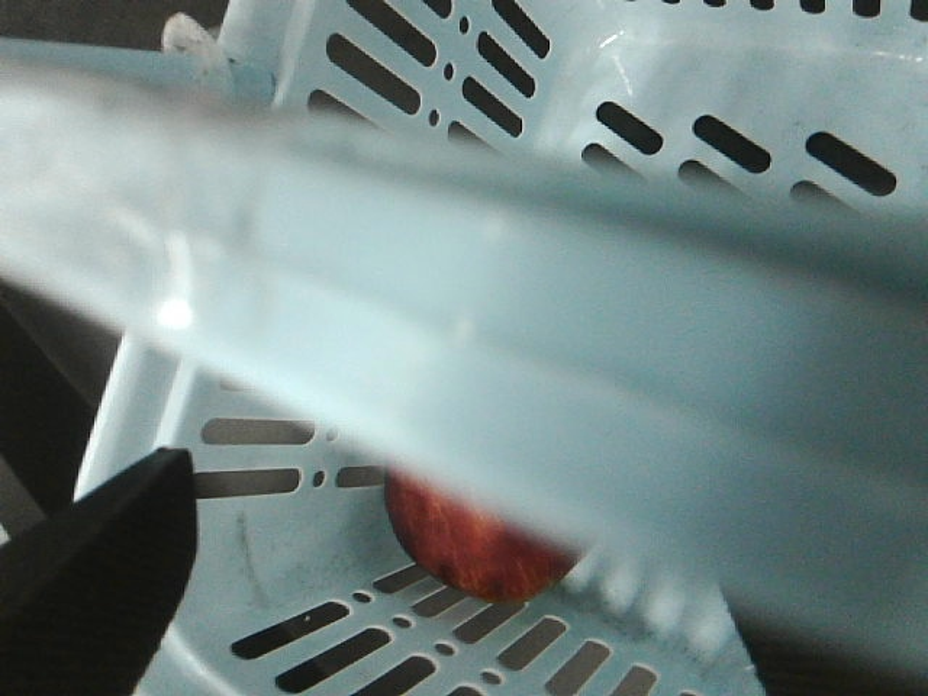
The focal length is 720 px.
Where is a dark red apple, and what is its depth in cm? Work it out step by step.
Position in the image: (466, 544)
Opposite edges: (386, 506), (546, 586)
Apparent size = √((546 - 386)² + (586 - 506)²) = 179 px
Actual size ≈ 6.5 cm
Distance = focal length × actual size / apparent size = 720 × 6.5 / 179 = 26.1 cm
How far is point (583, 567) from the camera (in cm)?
25.8
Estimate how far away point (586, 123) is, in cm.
30.1
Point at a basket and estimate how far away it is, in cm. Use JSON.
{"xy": [730, 94], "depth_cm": 28.6}
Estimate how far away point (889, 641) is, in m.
0.080
